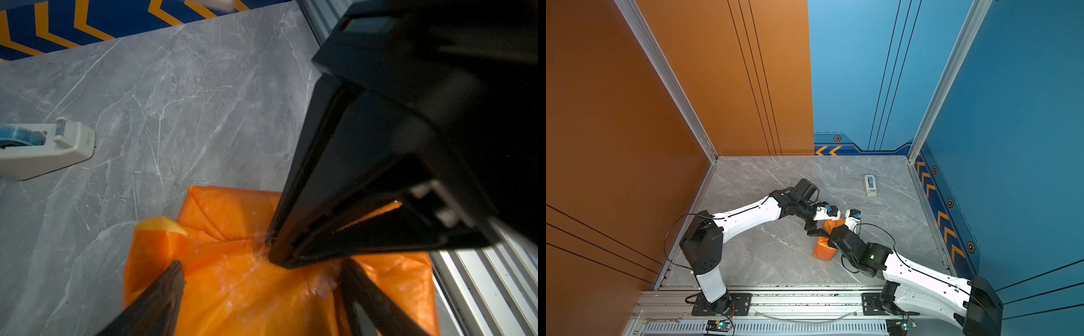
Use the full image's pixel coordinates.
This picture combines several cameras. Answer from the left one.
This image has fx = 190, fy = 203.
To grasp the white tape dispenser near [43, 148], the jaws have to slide left.
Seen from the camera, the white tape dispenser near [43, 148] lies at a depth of 0.25 metres.
